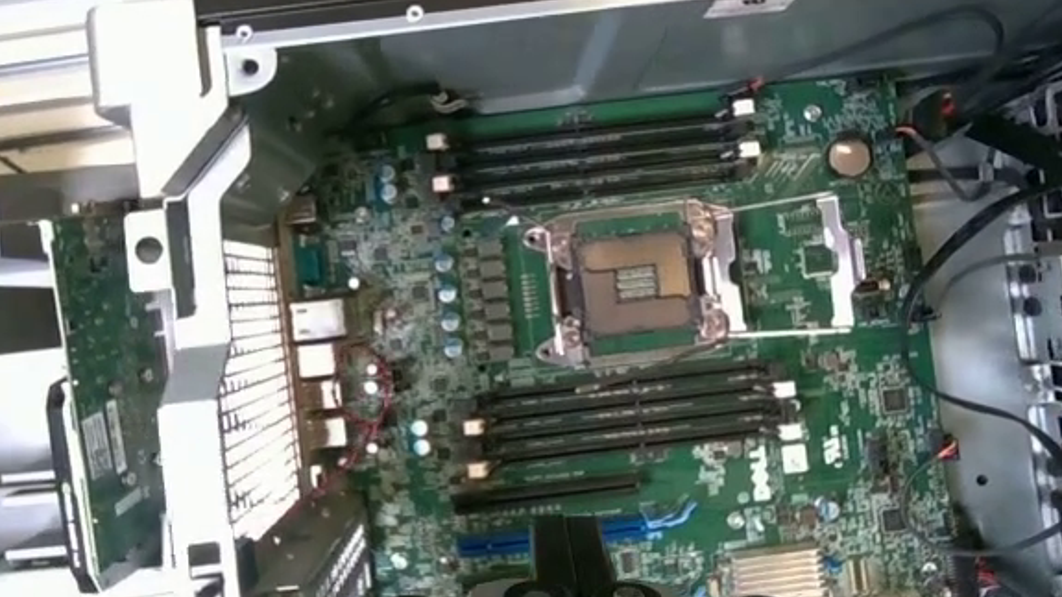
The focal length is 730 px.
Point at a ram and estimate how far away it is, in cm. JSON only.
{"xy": [104, 368], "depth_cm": 30.7}
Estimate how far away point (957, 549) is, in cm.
35.0
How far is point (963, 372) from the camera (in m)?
0.367
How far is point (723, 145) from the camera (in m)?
0.358
